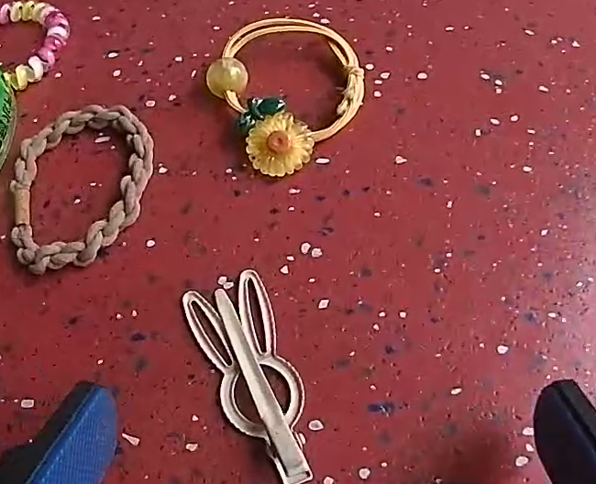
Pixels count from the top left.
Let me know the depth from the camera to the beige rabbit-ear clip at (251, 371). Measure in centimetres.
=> 13.2 cm.
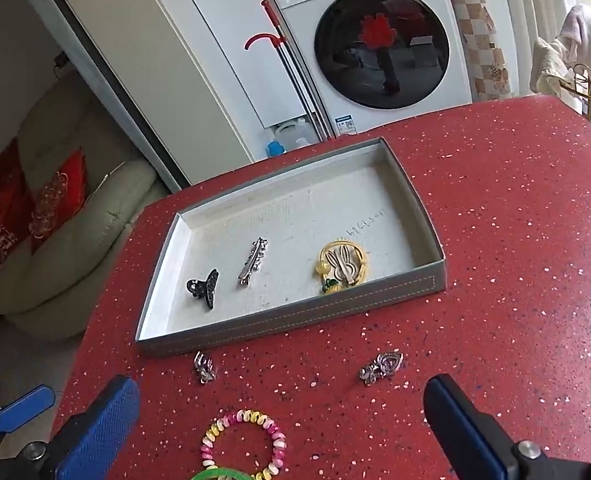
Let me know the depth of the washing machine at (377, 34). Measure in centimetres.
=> 103.7 cm.
